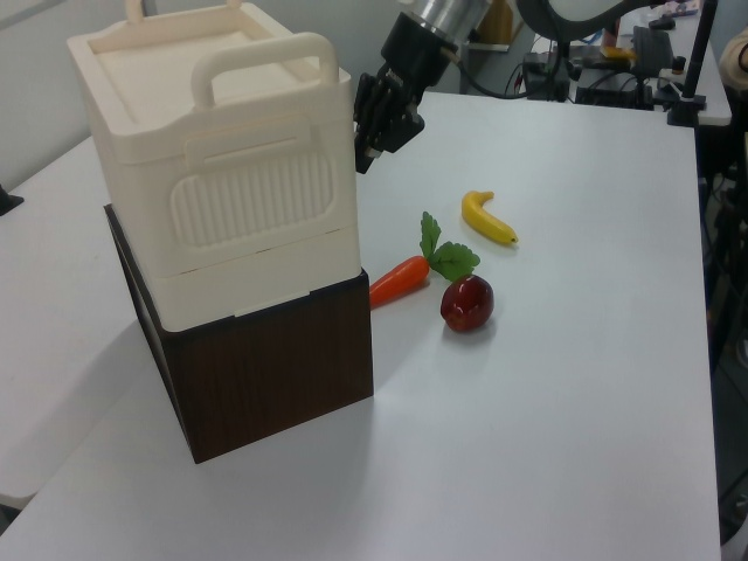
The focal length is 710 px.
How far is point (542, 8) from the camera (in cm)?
66.2
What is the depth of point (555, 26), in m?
0.670
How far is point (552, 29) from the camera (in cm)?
67.6
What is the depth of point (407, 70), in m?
0.768
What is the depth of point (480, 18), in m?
0.758
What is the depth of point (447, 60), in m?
0.777
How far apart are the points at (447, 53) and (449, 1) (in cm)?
5.5
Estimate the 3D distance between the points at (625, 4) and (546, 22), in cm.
7.3
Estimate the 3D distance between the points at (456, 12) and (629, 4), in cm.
17.0
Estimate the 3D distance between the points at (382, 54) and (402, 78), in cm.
3.4
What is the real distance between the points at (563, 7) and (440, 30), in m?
0.147
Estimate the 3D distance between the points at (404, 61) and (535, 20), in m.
0.150
